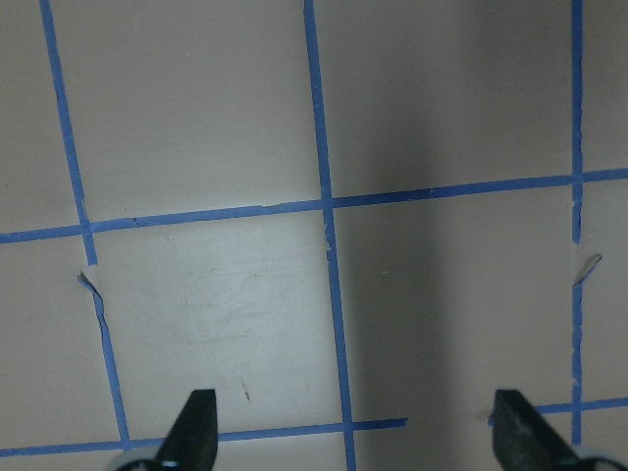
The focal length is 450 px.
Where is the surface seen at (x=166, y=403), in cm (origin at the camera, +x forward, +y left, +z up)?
(48.5, 16.3, -18.1)

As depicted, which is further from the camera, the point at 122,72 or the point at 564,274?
the point at 564,274

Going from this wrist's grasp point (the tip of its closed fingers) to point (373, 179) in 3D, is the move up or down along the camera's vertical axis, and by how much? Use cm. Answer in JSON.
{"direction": "up", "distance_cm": 11.2}

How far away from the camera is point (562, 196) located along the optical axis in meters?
0.438

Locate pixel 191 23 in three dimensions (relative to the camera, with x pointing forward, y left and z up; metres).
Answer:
(0.415, 0.116, 0.194)

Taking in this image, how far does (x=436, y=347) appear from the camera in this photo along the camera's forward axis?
0.469m

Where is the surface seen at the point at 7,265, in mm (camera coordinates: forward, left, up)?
(460, 316, -31)

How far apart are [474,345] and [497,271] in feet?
0.267

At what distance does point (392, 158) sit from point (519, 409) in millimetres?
330

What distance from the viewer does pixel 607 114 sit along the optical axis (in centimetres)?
42.4

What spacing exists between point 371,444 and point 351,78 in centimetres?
37.8

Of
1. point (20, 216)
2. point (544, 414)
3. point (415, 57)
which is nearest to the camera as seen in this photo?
point (415, 57)

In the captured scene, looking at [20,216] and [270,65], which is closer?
[270,65]

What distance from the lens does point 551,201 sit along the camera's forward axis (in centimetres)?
43.9

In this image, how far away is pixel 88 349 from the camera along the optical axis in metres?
0.475

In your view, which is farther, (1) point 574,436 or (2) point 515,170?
(1) point 574,436

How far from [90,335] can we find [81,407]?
0.279 feet

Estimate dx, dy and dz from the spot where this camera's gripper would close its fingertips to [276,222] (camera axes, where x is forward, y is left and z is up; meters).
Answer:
(0.287, 0.053, 0.071)

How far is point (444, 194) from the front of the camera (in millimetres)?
440

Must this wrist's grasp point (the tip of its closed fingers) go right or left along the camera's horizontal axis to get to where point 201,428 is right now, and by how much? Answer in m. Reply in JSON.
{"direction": "left", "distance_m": 0.044}

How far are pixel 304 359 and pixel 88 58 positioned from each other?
36.0 centimetres

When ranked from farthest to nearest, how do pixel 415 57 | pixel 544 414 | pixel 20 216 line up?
pixel 544 414 > pixel 20 216 > pixel 415 57

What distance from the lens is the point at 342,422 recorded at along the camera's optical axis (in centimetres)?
48.6

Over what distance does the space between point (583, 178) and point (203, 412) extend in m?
0.432

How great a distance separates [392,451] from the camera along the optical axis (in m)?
0.491

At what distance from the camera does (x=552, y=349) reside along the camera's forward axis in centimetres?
46.7

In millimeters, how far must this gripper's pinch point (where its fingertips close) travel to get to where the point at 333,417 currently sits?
352
